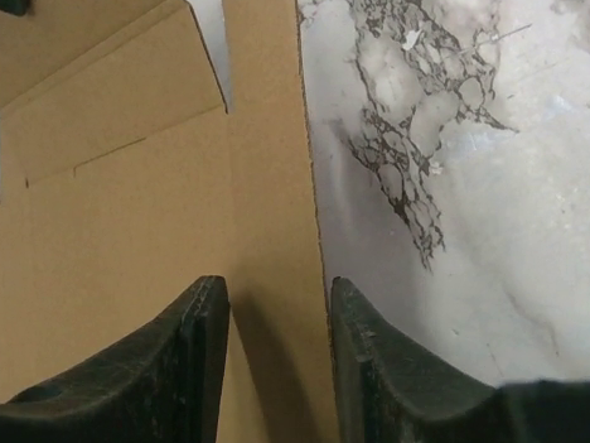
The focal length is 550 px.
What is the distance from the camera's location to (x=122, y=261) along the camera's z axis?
189 mm

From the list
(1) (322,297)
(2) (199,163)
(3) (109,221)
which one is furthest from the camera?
(3) (109,221)

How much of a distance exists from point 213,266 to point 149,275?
0.029m

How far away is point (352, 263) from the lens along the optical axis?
216 mm

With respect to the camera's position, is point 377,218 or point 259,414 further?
point 377,218

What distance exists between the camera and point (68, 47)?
0.186 meters

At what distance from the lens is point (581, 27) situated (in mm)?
189

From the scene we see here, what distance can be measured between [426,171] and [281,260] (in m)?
0.084

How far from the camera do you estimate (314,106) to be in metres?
0.236

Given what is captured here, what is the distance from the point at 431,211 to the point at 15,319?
179 mm

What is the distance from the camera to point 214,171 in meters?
0.164

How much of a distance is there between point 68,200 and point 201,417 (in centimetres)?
13.6

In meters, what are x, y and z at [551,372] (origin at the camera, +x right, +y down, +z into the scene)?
(0.083, 0.049, 0.176)

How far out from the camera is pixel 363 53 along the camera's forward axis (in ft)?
0.750

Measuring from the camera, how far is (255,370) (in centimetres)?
15.5

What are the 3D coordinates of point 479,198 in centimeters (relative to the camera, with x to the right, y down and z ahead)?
(6.6, -0.8, 19.6)

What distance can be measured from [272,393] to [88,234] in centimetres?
9.5

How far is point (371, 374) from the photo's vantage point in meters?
0.082

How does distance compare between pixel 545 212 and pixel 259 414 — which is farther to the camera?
pixel 545 212

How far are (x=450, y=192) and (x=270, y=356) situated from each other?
9.4cm

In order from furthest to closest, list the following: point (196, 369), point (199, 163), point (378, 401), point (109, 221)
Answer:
point (109, 221), point (199, 163), point (196, 369), point (378, 401)

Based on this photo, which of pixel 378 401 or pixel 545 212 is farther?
pixel 545 212

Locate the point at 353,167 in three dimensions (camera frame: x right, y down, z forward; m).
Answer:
(0.024, -0.022, 0.223)
